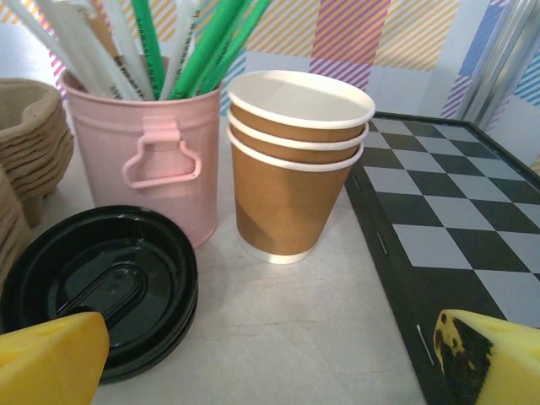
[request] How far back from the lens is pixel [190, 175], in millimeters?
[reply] 201
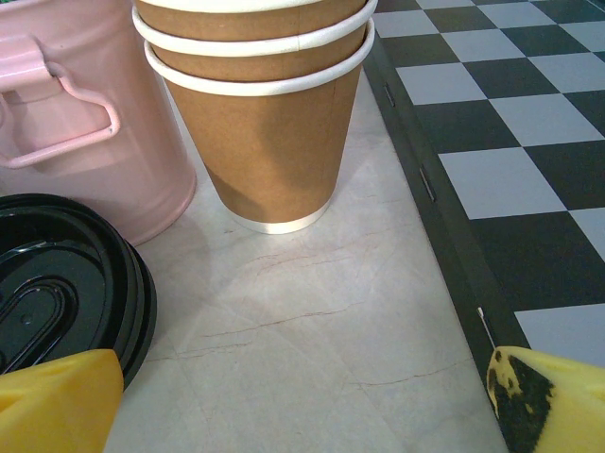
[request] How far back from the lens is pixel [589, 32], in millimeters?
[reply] 240
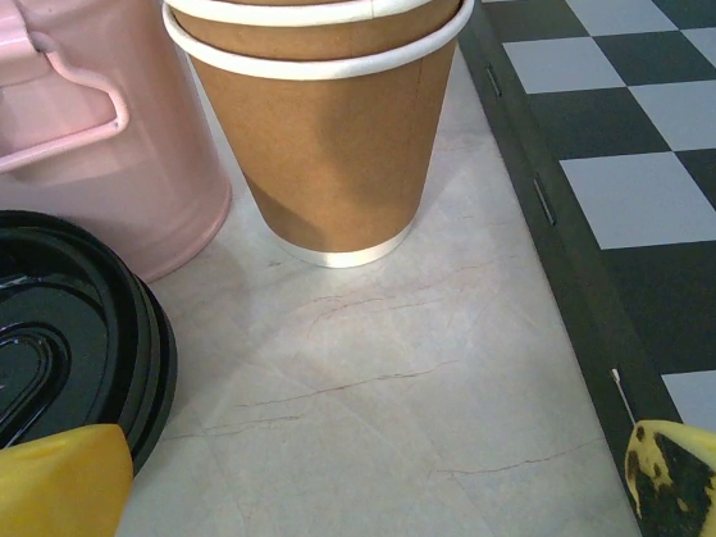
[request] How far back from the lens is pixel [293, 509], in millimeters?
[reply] 144
